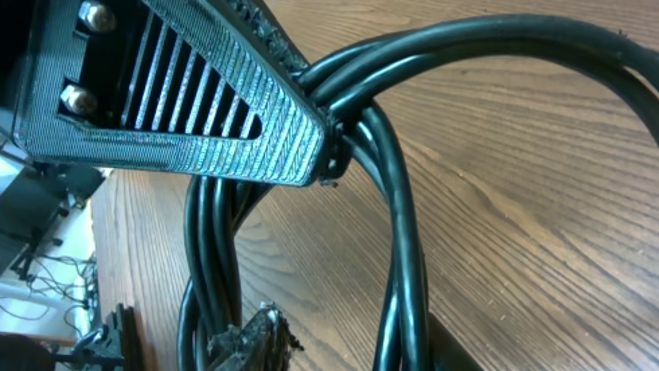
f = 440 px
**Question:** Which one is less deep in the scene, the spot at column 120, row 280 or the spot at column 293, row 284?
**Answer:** spot at column 293, row 284

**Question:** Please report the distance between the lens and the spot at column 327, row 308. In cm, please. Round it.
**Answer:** 37

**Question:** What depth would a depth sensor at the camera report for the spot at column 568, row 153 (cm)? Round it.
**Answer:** 29

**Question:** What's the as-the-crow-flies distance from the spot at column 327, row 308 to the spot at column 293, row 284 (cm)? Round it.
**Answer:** 5

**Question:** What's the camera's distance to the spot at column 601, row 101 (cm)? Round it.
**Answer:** 30

